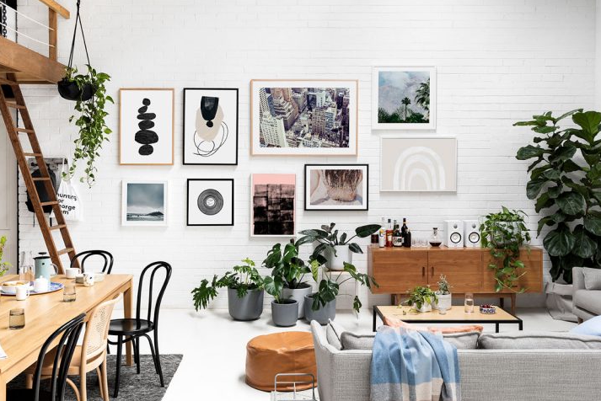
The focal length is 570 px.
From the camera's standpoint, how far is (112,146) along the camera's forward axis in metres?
6.84

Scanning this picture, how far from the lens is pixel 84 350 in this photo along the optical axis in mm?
3240

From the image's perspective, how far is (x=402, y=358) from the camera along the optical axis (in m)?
2.65

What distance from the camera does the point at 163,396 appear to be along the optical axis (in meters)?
4.06

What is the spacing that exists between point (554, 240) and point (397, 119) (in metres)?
2.27

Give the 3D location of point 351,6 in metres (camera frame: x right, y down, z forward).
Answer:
(0.62, -2.33, 6.87)

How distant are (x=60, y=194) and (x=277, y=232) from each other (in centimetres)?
256

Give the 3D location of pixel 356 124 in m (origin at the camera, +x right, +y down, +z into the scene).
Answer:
(0.68, -0.92, 6.89)

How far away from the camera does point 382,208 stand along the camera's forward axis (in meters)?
6.94

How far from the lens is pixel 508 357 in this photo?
8.87 feet

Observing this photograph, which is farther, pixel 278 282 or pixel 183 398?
pixel 278 282

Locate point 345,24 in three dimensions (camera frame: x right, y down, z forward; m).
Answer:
(0.54, -2.12, 6.88)

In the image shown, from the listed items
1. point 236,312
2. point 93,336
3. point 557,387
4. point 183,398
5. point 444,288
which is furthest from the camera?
point 236,312

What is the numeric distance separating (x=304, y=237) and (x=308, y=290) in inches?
23.9

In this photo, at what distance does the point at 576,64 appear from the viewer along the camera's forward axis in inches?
272

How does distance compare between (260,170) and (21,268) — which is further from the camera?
(260,170)

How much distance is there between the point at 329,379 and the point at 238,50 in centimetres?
495

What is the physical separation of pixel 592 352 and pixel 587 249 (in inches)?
156

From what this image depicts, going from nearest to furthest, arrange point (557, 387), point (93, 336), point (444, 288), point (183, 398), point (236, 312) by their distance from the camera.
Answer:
point (557, 387) → point (93, 336) → point (183, 398) → point (444, 288) → point (236, 312)

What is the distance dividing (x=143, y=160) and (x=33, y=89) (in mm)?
1536

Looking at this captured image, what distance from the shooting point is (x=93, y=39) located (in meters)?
6.80

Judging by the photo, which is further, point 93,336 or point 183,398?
point 183,398

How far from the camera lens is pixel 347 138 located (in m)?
6.88
